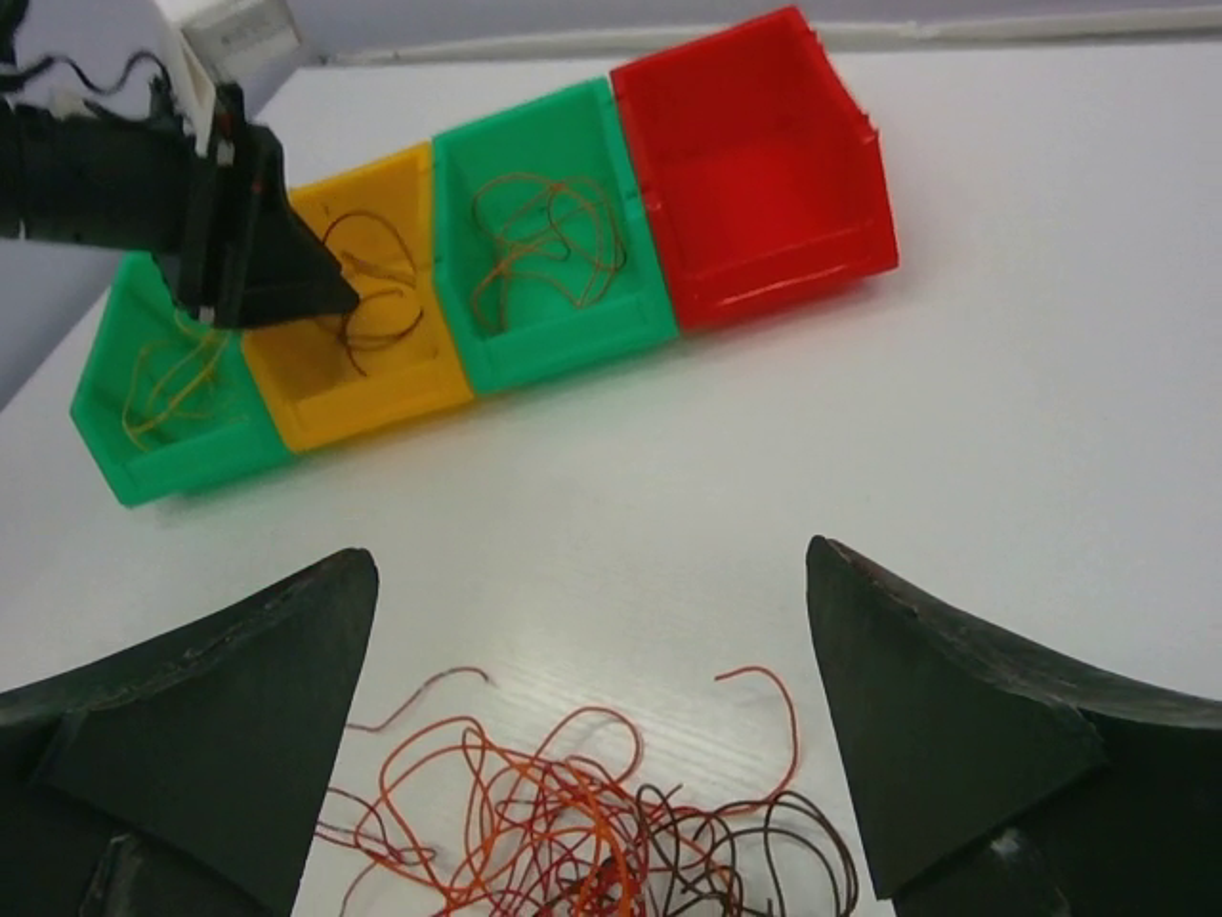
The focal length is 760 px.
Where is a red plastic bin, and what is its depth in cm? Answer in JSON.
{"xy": [757, 157], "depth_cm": 49.5}
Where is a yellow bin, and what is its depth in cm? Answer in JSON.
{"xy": [329, 400], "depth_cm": 43.6}
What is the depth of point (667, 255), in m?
0.396
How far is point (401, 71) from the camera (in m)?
0.714
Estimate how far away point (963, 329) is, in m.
0.389
